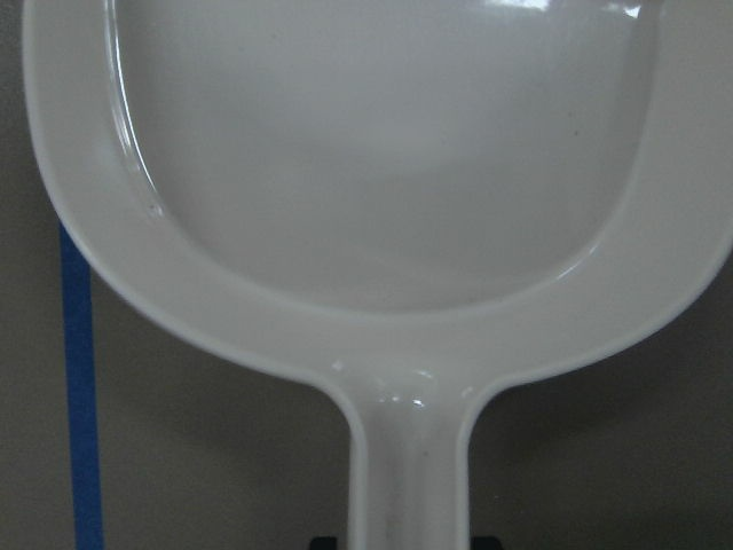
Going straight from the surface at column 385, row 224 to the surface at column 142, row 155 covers 8.6 cm.
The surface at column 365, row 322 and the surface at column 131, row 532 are 11.9 cm apart.
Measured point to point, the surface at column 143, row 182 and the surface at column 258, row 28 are 6.5 cm apart.
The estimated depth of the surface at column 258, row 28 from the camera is 18.1 cm.
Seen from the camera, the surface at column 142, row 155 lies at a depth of 18.2 cm.
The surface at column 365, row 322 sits 17.7 cm from the camera.
